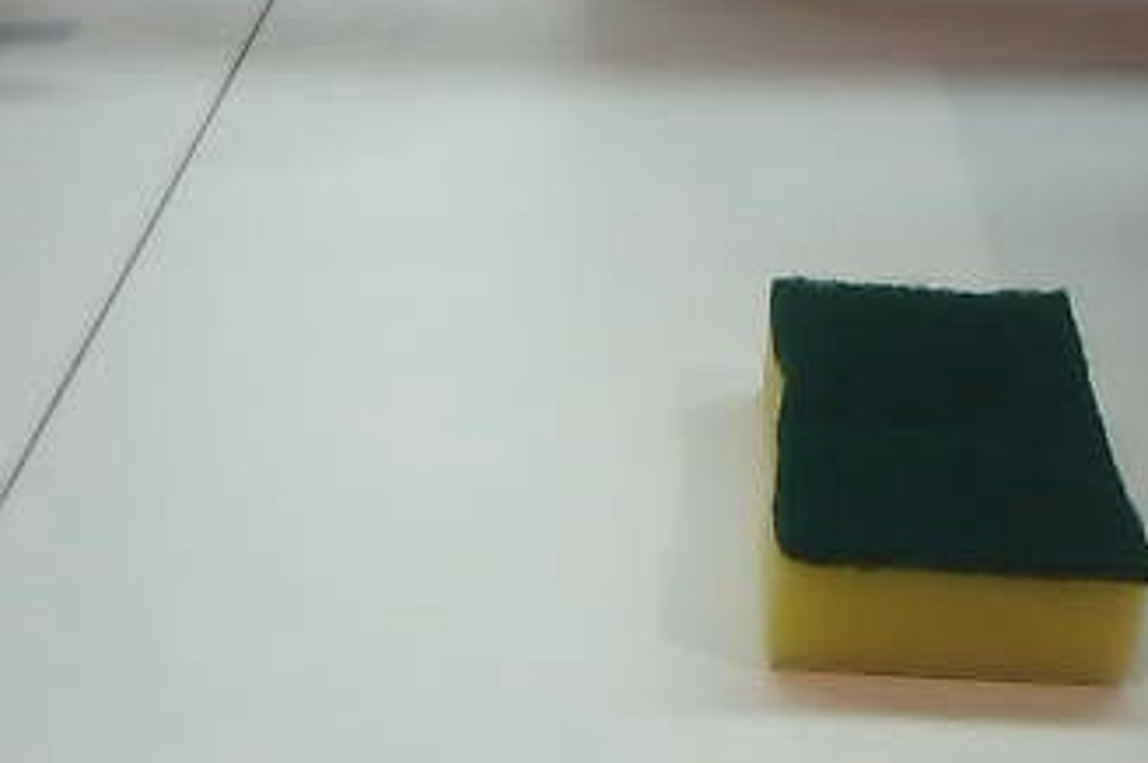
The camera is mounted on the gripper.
Hey, how wide's the sponge in centimeters? Tell me briefly.
To fit around the sponge, the fingers should spread 6.7 centimetres.
distance from camera to the sponge in centimeters? Tell me briefly.
The depth of the sponge is 29.9 centimetres.
